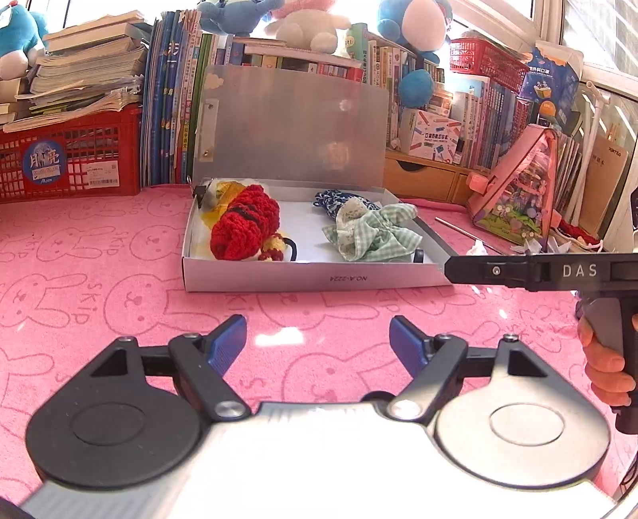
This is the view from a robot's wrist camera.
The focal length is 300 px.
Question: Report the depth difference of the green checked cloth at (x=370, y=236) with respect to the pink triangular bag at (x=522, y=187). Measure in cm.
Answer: -15 cm

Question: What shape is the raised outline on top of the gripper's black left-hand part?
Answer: Round, like an oval

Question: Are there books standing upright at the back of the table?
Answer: Yes, rows of books are standing upright at the back.

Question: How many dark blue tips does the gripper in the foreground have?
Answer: Two

